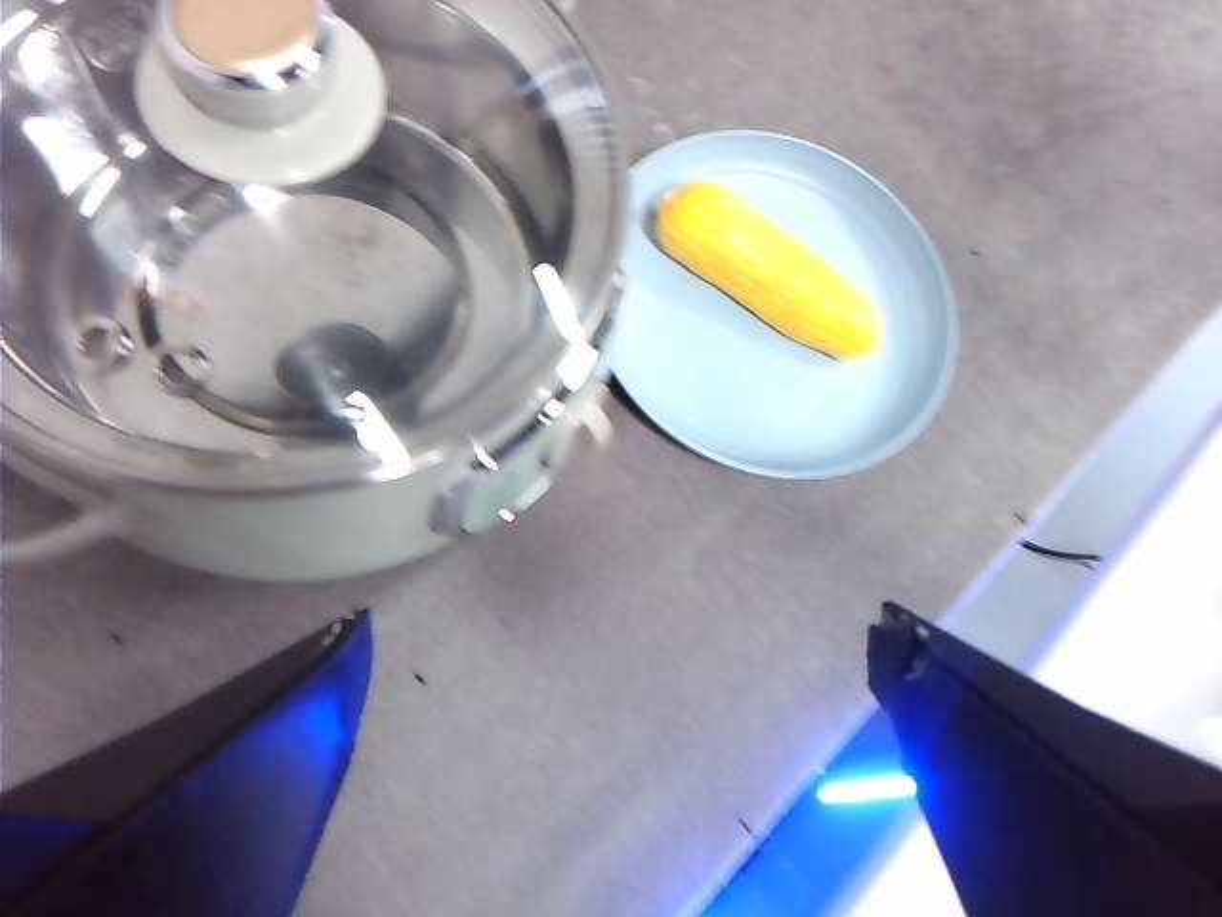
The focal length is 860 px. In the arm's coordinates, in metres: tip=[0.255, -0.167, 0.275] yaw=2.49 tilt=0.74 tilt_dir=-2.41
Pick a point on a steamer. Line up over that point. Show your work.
Steamer: at (287, 516)
Going straight down, the gripper lands at: (525, 736)
Error right in the image: about -0.083 m
Error up in the image: about 0.058 m
Image right, in the arm's axes = (cos(yaw), sin(yaw)) = (cos(2.49), sin(2.49)) = (-0.795, 0.606)
Image up, in the arm's axes = (-sin(yaw), cos(yaw)) = (-0.606, -0.795)
Move = error right * image right + error up * image up = -0.083 * (-0.795, 0.606) + 0.058 * (-0.606, -0.795) = (0.031, -0.096) m
New position = tip + move = (0.255, -0.167) + (0.031, -0.096) = (0.286, -0.263) m
Distance to move = sqrt(0.031^2 + (-0.096)^2) = 0.101 m
Lined up already (within 0.02 m)? 0.101 >= 0.02, so no
